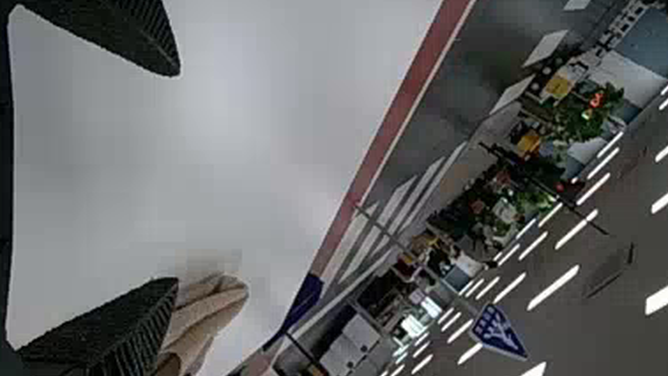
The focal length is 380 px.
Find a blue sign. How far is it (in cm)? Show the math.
Location: (492, 332)
Edges: (478, 318), (525, 349)
Size in pixels = √((525 - 478)² + (349 - 318)²) = 56 px
Actual size ≈ 44.6 cm
Distance = focal length · actual size / size in pixels = 380 · 44.6 / 56 = 302.6 cm
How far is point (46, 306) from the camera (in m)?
0.30
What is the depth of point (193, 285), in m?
0.48
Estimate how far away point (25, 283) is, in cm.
27.3
